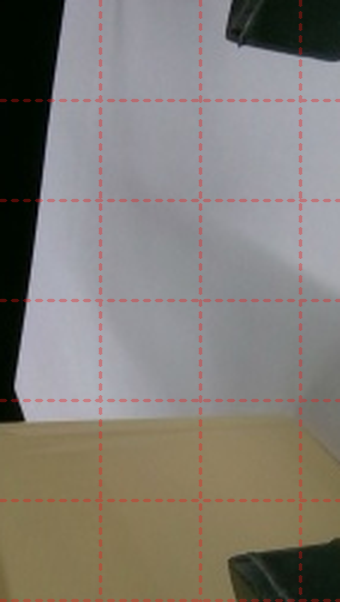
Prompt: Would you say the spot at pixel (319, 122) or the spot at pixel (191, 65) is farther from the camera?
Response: The farther one is the spot at pixel (191, 65).

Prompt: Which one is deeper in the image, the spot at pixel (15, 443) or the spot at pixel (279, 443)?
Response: The spot at pixel (279, 443) is further away.

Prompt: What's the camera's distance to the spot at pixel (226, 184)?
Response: I'd estimate 28.8 centimetres.

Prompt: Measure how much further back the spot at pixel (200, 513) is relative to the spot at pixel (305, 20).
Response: Approximately 7.2 centimetres.

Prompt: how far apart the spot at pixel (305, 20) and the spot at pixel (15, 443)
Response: My estimate is 14.1 centimetres.

